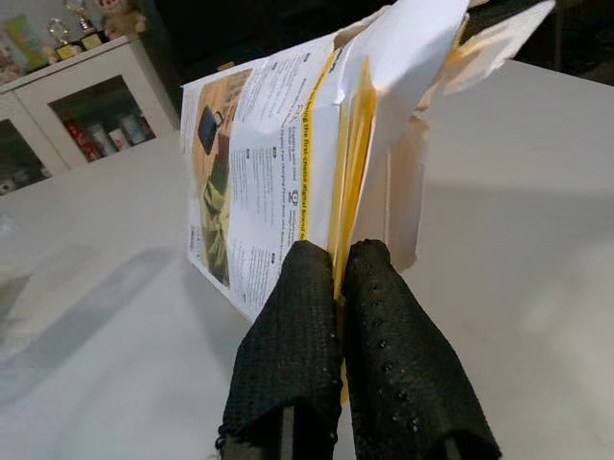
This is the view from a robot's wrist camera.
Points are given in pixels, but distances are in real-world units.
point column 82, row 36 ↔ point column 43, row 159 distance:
445 millimeters
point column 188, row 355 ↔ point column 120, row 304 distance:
97 millimeters
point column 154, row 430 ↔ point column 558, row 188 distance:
250 millimeters
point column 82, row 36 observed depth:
1295 millimeters
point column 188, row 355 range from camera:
211 millimeters
